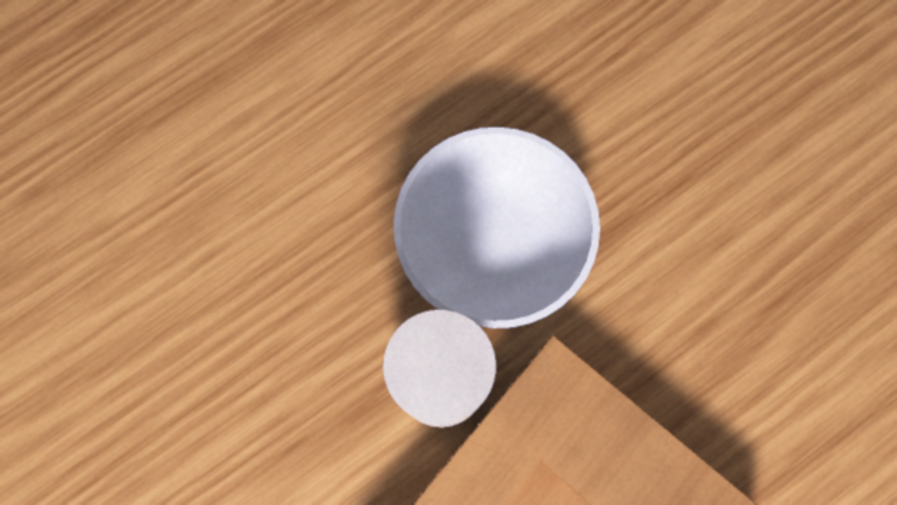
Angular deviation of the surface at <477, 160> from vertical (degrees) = 36
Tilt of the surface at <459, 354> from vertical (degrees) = 90
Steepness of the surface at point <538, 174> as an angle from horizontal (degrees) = 53
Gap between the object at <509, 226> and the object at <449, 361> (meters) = 0.005
